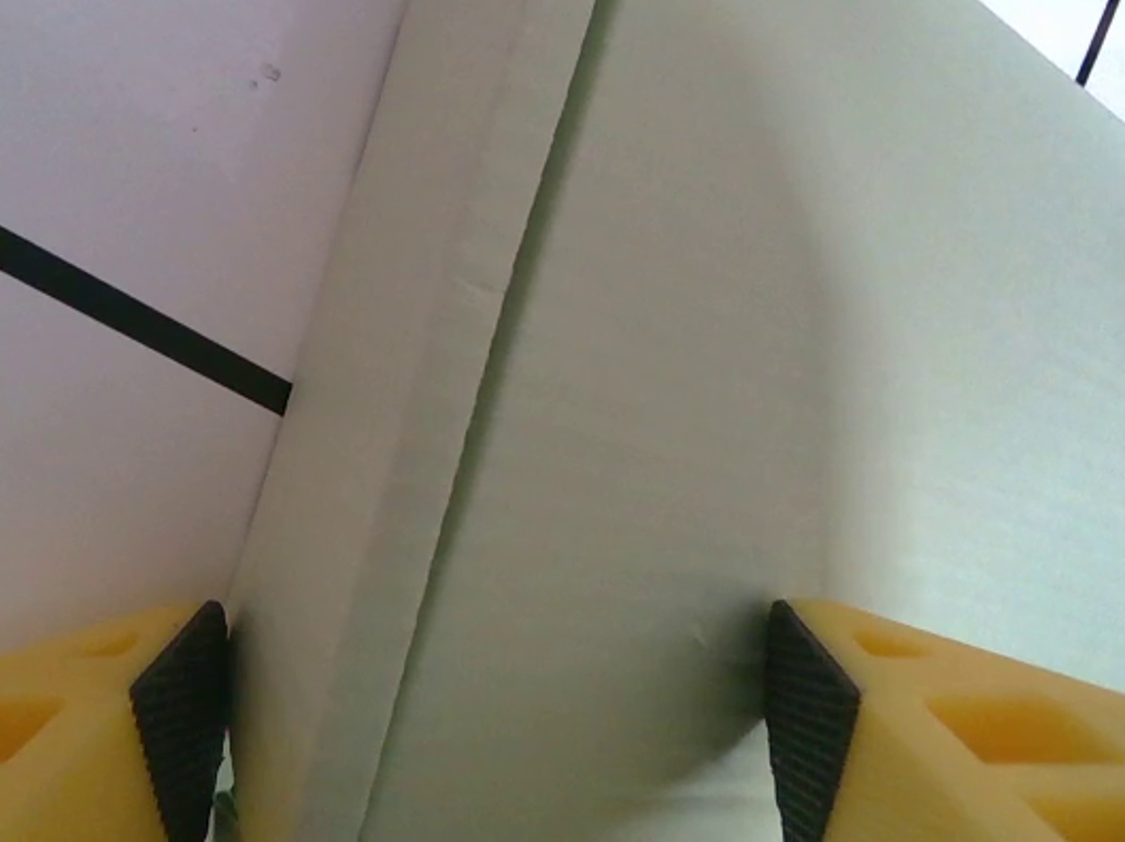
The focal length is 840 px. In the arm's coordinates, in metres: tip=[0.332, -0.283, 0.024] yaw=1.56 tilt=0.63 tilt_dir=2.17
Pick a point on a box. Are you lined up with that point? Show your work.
Box: at (762, 354)
Going straight down, the gripper lands at: (493, 642)
Error right in the picture ≈ 0.025 m
Error up in the picture ≈ 0.032 m
Picture right, in the arm's axes = (cos(yaw), sin(yaw)) = (cos(1.56), sin(1.56)) = (0.011, 1.000)
Picture up, in the arm's axes = (-sin(yaw), cos(yaw)) = (-1.000, 0.011)
Move = error right × picture right + error up × picture up = 0.025 × (0.011, 1.000) + 0.032 × (-1.000, 0.011) = (-0.032, 0.025) m
Target = tip + move = (0.332, -0.283) + (-0.032, 0.025) = (0.300, -0.258) m
Length of the move = √((-0.032)² + 0.025²) = 0.041 m
Lined up (within 0.02 m)? 0.041 ≥ 0.02, so no
